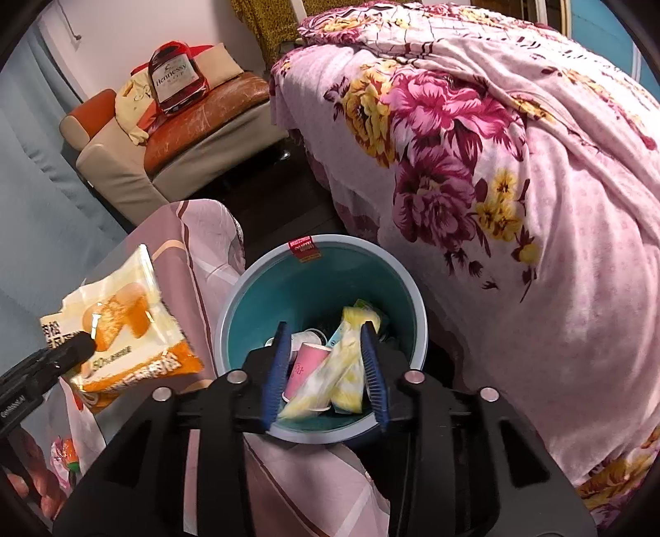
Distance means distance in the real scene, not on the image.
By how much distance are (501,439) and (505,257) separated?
0.514 ft

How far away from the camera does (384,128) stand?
237 mm

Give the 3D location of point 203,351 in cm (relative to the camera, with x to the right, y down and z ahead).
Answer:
(-12.5, 8.6, 22.7)

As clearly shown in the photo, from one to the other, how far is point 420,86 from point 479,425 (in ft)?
0.95

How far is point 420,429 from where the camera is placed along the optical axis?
53 mm

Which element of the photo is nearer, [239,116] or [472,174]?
[472,174]

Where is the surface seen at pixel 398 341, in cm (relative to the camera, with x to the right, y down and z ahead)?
(9.9, 10.3, 33.0)

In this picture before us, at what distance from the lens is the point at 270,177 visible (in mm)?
1155

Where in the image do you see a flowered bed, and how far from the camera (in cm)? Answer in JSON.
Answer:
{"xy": [495, 165], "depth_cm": 15.2}

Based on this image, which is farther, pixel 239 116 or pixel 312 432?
pixel 239 116

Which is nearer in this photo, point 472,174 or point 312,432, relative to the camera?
point 472,174

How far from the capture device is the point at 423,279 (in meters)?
0.31

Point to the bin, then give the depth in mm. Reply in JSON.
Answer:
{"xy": [318, 281], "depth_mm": 360}

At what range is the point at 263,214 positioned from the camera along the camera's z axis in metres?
1.05

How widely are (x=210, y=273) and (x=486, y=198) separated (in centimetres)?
37.4

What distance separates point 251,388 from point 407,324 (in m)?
0.24

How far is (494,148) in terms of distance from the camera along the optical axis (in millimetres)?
153

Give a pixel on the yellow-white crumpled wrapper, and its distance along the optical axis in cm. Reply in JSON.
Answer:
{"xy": [342, 372], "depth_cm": 28.2}

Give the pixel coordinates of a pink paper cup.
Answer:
[303, 370]

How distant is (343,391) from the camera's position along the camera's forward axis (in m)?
0.28

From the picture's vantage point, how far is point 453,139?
6.99 inches
